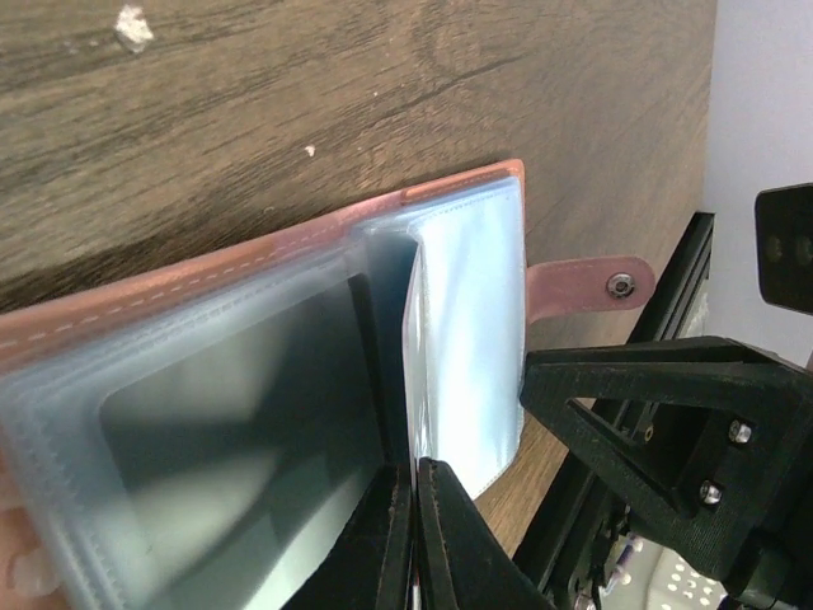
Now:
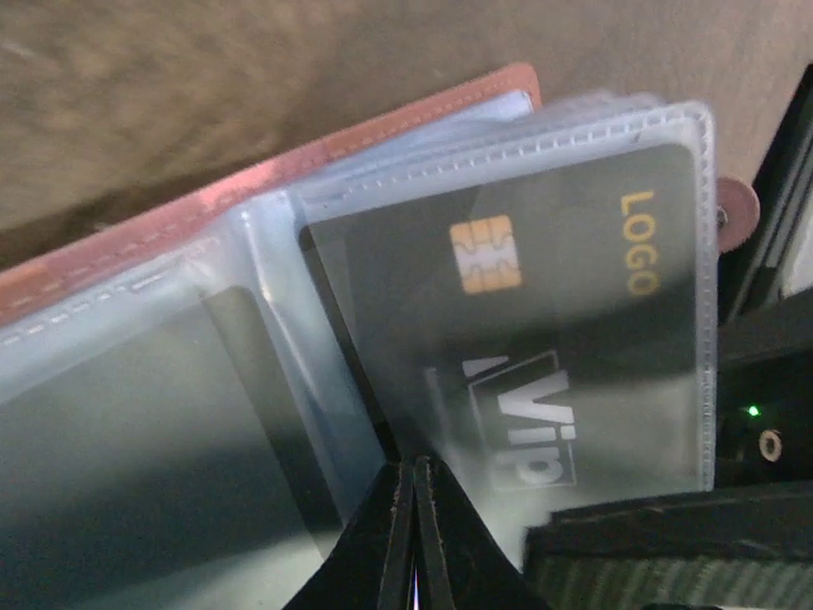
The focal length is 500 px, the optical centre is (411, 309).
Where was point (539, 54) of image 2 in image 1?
[549, 181]
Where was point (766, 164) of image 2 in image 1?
[663, 279]
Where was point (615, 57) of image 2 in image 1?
[586, 190]
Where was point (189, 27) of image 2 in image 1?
[414, 145]
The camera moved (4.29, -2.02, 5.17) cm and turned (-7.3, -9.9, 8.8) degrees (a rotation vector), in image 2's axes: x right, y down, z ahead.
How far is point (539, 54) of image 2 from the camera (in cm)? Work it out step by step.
Same point in image 1: (549, 181)
Lens distortion: small
With the camera's turn undone = (549, 181) rotated by (7.3, 9.9, -8.8) degrees = (627, 70)
Disparity in x = 627 − 539 = 88 px
Pixels from centre = 627 − 411 = 216 px
Depth = (focal length × move right − pixels from centre × move ahead) / disparity = (500 × 4.29 − 216 × 5.17) / 88 = (2145 − 1116.72) / 88 = 1028.28 / 88 = 11.7 cm
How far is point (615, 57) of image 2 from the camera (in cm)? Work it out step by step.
Same point in image 1: (586, 190)
Lens distortion: small
With the camera's turn undone = (586, 190) rotated by (7.3, 9.9, -8.8) degrees = (672, 71)
Disparity in x = 672 − 615 = 57 px
Pixels from centre = 672 − 411 = 261 px
Depth = (focal length × move right − pixels from centre × move ahead) / disparity = (500 × 4.29 − 261 × 5.17) / 57 = (2145 − 1349.37) / 57 = 795.63 / 57 = 14.0 cm
